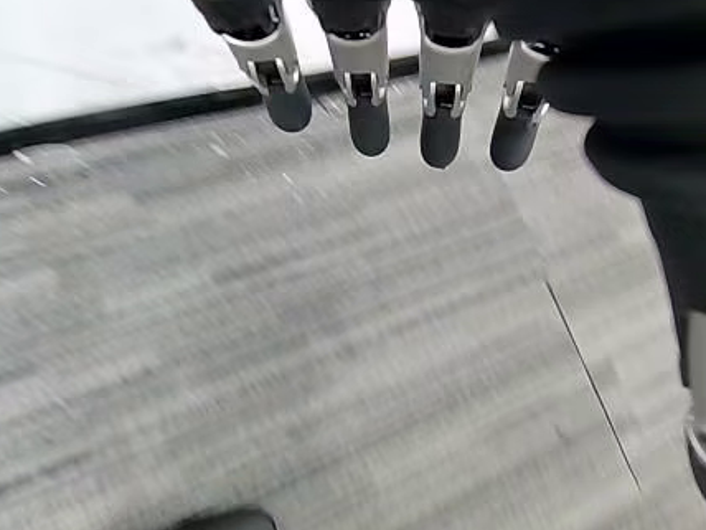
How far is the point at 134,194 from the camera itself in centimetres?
64.4

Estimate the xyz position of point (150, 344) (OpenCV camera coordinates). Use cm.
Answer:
(-22.4, 9.0, 59.8)

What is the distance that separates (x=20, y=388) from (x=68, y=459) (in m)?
0.089

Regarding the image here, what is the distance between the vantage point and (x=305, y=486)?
573 millimetres

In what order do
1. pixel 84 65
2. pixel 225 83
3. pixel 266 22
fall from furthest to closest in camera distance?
1. pixel 225 83
2. pixel 84 65
3. pixel 266 22

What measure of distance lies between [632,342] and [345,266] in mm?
419

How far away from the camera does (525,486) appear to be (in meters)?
0.610

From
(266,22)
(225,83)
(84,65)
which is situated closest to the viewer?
(266,22)

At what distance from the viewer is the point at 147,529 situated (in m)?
0.548

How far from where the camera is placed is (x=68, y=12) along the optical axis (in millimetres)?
485

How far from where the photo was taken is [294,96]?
160 millimetres

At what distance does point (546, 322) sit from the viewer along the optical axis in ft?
2.231

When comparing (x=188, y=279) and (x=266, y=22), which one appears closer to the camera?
(x=266, y=22)

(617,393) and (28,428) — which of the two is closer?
(28,428)

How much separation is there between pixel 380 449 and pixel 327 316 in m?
0.171

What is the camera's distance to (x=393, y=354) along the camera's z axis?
0.633 m

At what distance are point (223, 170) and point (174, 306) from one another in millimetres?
179

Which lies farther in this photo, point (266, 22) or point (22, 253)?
point (22, 253)

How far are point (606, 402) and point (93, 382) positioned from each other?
2.050 ft

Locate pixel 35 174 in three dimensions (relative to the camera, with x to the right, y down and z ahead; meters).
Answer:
(-0.355, -0.100, 0.631)

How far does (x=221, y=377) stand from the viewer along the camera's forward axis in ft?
1.961

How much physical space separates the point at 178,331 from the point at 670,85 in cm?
60.8

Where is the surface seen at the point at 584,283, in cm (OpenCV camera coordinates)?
(33.0, 2.6, 70.9)
